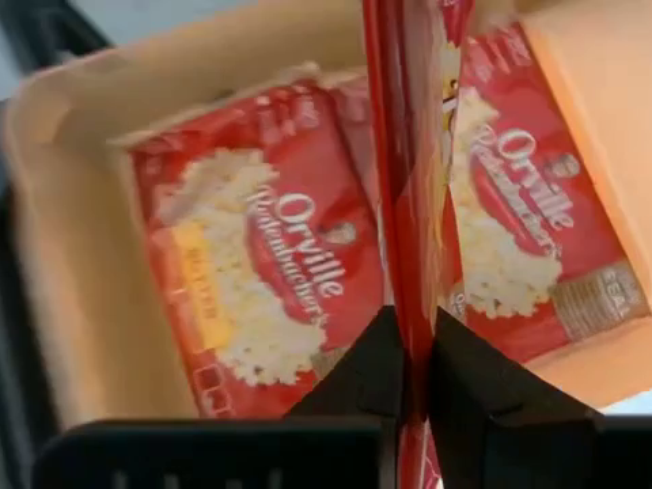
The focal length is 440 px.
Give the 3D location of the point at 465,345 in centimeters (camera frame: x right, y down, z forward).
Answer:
(2.5, 1.8, 7.5)

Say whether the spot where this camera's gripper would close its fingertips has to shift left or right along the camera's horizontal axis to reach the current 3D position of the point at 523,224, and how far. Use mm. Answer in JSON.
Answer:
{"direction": "right", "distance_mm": 74}

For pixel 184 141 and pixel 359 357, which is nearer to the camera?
pixel 359 357

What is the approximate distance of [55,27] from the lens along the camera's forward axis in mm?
230

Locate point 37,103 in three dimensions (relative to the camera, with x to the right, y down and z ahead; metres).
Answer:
(-0.110, -0.054, 0.179)

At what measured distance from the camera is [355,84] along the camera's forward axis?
21.5 centimetres

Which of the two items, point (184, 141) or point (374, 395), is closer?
point (374, 395)

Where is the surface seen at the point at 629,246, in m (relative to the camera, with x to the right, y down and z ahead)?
(0.151, 0.001, 0.203)

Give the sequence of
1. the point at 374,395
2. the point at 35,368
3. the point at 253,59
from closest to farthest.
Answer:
the point at 374,395
the point at 253,59
the point at 35,368

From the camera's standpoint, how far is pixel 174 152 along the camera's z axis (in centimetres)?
21.5

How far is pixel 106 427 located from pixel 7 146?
0.180 metres

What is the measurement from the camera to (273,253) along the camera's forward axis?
20.7cm

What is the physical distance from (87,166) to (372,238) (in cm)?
12.6

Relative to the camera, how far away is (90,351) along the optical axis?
6.60 inches

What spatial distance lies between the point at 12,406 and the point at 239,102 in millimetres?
177

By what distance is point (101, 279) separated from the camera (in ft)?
0.602

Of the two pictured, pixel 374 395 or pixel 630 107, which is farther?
pixel 630 107

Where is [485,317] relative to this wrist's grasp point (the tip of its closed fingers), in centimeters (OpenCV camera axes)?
(5.4, 1.4, 9.4)

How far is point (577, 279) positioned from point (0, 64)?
319mm

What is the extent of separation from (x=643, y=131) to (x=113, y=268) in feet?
0.866

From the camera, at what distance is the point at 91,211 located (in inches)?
7.58

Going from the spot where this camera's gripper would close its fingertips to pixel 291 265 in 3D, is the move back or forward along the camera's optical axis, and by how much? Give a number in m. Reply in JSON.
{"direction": "forward", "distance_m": 0.098}

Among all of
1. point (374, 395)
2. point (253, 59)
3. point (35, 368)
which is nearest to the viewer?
point (374, 395)

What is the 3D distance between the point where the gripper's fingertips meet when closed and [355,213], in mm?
104

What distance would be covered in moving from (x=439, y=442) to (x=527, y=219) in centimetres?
15.4

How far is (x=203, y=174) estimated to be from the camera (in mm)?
213

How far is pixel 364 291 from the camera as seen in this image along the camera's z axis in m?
0.202
